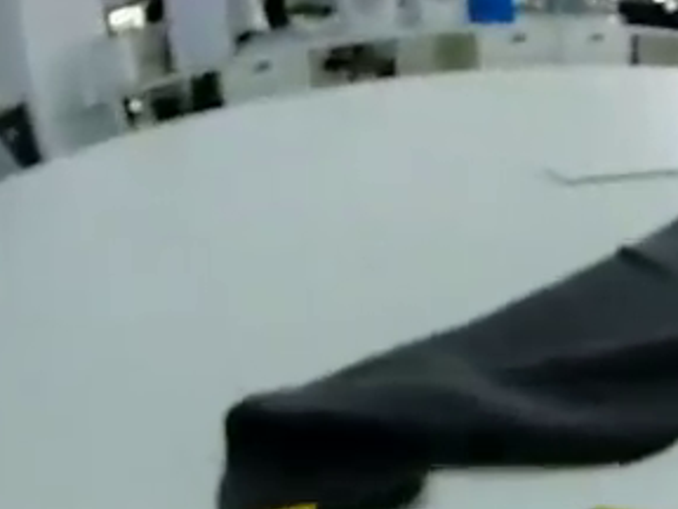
- Is the spot at <123, 246> further back in the scene than the cuff at pixel <307, 455>?
- yes
- Next: depth of the spot at <559, 187> minus depth of the spot at <133, 387>. Give it in inches.
- 5.1 inches.
- How far is the white table at pixel <31, 364> from where the picture was taken (inches)?
- 12.7 inches.
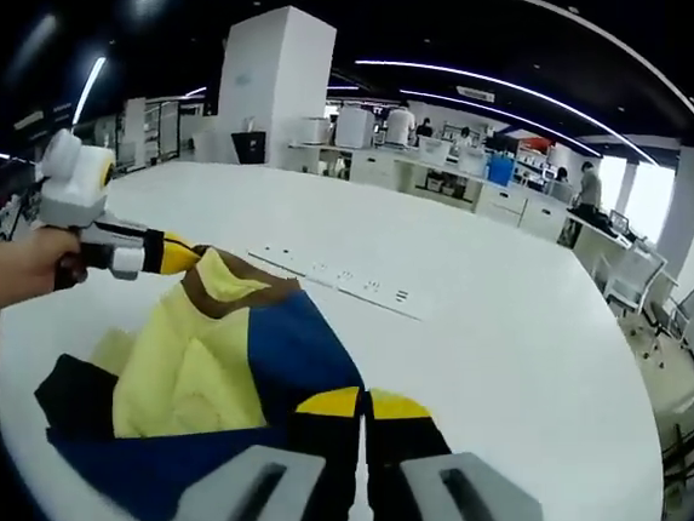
- Is the spot at <368, 335> further back in the scene than the spot at <575, 234>?
- no
- Next: depth of the white bench at pixel <503, 349> minus depth of the spot at <532, 430>. Give it in inches.
- 4.0 inches.
- How far is the spot at <442, 241> from where the picture was taken (inches)?
- 20.8 inches.
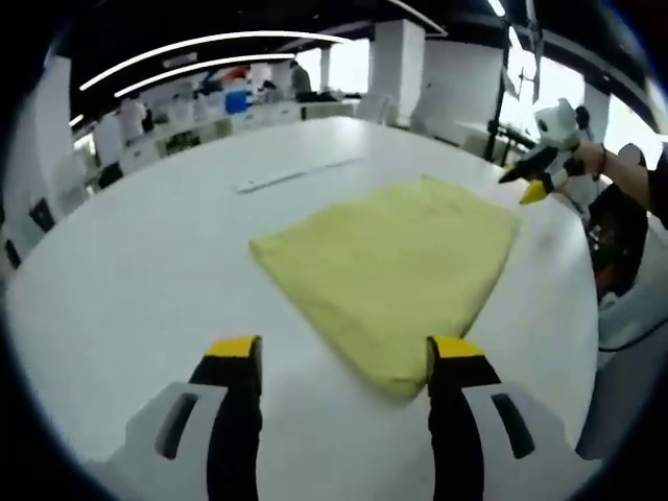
- Is the spot at <474, 244> further back in the scene than the yellow garment at pixel <392, 266>?
- yes
- Next: depth of the spot at <307, 169> minus depth of the spot at <231, 197>. Give it in inches.
- 3.5 inches.
- How far is the spot at <403, 203> from where the picture was taken (inches)?
- 12.8 inches.
